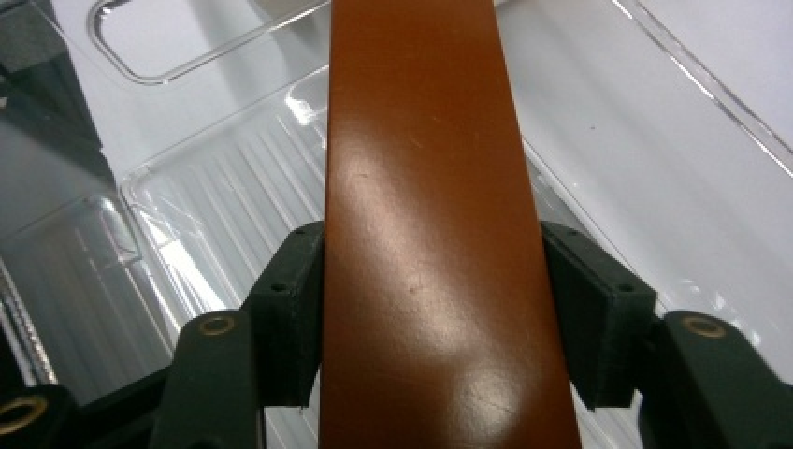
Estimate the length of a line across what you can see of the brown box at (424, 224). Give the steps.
Actual span ≈ 4.7 cm
Edges: (326, 224), (537, 224)
Span in the image = 537 - 326 = 211 px
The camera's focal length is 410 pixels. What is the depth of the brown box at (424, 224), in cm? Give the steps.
Distance from the camera = focal length · actual span / span in the image = 410 · 4.7 / 211 = 9.1 cm
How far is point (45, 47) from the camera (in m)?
0.179
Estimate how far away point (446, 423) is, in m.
0.070
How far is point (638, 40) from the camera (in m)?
0.193
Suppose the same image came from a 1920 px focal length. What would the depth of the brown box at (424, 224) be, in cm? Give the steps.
Distance from the camera = focal length · actual span / span in the image = 1920 · 4.7 / 211 = 42.8 cm
